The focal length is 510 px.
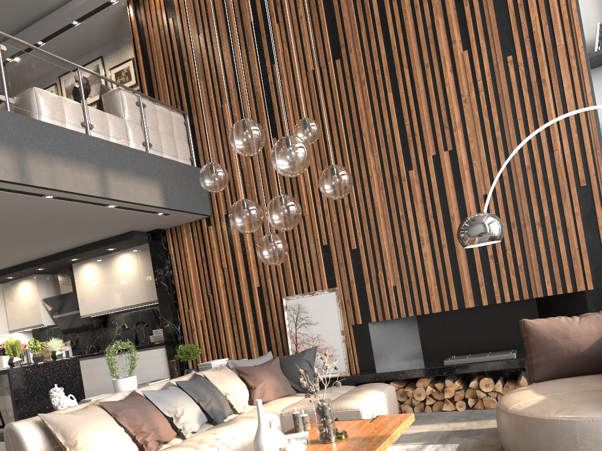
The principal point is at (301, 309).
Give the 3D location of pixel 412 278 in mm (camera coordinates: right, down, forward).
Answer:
(1191, -331, 5471)

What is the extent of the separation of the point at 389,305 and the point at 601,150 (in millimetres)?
2472

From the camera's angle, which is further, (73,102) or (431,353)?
(431,353)

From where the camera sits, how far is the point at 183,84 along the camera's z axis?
663cm

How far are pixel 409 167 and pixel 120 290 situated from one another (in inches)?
174

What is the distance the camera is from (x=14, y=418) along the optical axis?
6.00 metres

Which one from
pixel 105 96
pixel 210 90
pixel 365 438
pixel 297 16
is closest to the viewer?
pixel 365 438

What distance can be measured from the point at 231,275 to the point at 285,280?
746 mm

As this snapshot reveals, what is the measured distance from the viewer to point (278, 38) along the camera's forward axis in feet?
19.6

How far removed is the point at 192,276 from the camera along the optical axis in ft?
22.1

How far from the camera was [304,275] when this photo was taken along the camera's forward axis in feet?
19.8

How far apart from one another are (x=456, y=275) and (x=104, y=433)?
3.62m

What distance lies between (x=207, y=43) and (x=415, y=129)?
116 inches

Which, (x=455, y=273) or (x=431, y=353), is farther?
(x=431, y=353)

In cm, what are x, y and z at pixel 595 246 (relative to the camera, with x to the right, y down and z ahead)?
(271, -58, 472)

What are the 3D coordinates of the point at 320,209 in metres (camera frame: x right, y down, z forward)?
(0.22, -1.14, 5.88)

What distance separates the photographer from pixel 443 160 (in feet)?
17.2

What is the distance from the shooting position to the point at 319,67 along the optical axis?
580 centimetres

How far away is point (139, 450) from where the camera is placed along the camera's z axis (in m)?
3.82

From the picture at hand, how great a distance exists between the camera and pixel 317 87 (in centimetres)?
582

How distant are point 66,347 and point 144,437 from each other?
5287 millimetres

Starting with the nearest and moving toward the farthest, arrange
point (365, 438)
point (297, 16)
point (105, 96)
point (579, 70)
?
1. point (365, 438)
2. point (579, 70)
3. point (105, 96)
4. point (297, 16)

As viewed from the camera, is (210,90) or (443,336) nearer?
(443,336)
